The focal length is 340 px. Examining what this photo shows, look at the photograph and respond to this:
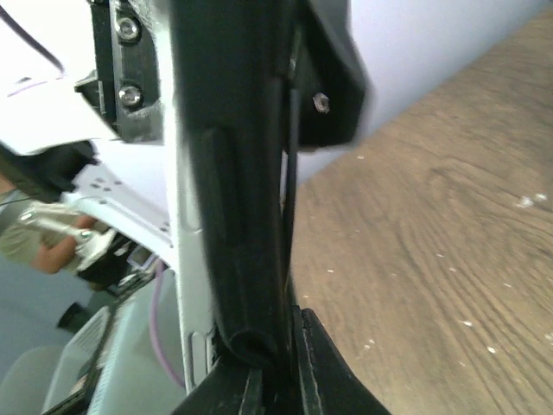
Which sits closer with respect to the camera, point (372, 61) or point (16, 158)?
point (16, 158)

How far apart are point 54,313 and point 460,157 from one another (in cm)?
369.3

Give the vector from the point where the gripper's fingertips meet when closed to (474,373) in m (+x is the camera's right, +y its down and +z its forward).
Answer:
(0.189, 0.123, 0.223)

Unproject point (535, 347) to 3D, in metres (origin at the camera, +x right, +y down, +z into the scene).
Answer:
(0.235, 0.127, 0.301)

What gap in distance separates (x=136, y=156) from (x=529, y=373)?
0.727m

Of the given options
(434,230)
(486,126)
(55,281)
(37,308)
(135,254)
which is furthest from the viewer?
(55,281)

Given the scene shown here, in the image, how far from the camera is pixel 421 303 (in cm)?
39.8

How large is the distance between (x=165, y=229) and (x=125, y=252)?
1034mm

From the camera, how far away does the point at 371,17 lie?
0.643 metres

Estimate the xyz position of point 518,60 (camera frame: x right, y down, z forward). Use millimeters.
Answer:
(409, -247, 560)

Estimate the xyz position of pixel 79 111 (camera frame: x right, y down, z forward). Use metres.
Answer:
(-0.195, -0.095, 0.333)

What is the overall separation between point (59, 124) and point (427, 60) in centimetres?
68.0

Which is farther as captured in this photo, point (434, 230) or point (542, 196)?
point (434, 230)

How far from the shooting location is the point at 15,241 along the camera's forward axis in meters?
1.528

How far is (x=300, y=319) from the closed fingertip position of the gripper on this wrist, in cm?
1.6

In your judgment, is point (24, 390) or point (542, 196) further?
point (24, 390)

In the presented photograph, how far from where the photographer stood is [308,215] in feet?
2.169

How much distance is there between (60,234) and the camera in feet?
4.875

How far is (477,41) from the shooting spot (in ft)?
2.251

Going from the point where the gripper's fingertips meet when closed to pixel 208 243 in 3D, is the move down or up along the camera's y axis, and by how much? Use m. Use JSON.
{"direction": "up", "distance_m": 0.028}

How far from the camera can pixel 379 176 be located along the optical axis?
598 mm

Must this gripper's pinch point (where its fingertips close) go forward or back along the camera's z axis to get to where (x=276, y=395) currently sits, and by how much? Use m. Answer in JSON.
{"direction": "back", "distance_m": 0.023}

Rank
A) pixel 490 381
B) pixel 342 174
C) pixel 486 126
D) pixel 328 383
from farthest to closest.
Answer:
1. pixel 342 174
2. pixel 486 126
3. pixel 490 381
4. pixel 328 383

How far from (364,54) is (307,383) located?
729 millimetres

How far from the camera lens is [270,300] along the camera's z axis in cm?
6.5

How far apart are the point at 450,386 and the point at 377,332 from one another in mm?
100

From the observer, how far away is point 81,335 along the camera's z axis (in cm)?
134.3
